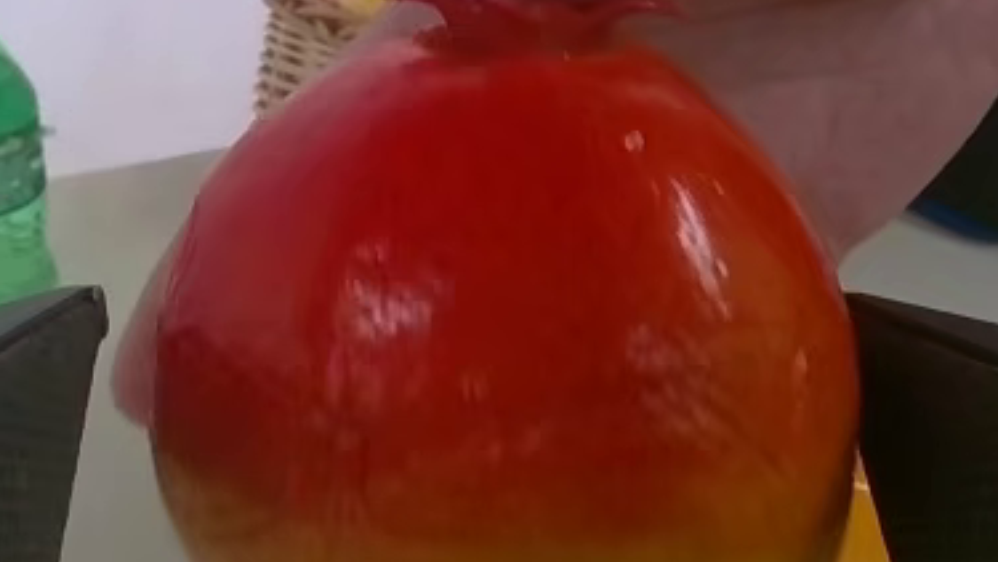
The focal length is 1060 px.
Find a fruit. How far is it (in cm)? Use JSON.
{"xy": [504, 371], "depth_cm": 7.8}
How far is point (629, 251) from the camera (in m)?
0.080
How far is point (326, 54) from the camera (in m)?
0.462
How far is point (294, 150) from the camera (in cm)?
9.1
